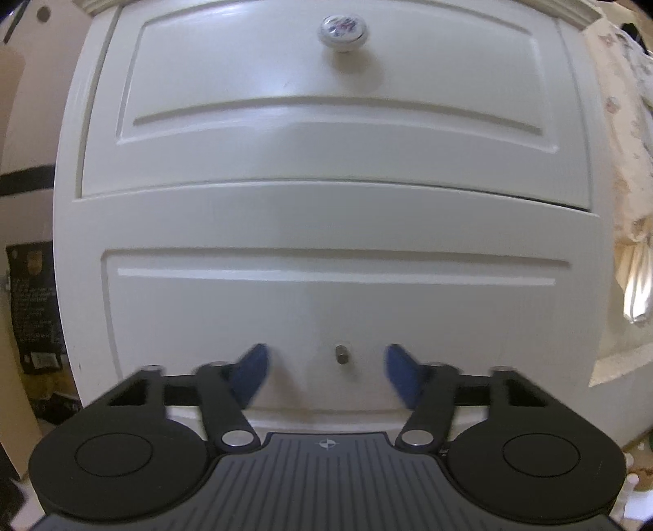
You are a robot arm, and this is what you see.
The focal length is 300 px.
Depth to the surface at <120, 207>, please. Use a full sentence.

From the look of it, the surface at <120, 207> is 17 cm from the camera.

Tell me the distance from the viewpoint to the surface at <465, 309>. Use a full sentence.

The camera is separated from the surface at <465, 309> by 17 cm.

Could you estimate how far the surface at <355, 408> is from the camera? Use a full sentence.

Looking through the camera, the surface at <355, 408> is about 18 cm away.

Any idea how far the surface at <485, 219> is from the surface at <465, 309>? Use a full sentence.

The vector from the surface at <485, 219> to the surface at <465, 309> has a length of 5 cm.

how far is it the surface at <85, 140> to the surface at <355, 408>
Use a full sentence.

As the crow flies, the surface at <85, 140> to the surface at <355, 408> is 30 cm.

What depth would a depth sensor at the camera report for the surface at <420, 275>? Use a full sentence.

Measured from the camera, the surface at <420, 275> is 17 cm away.

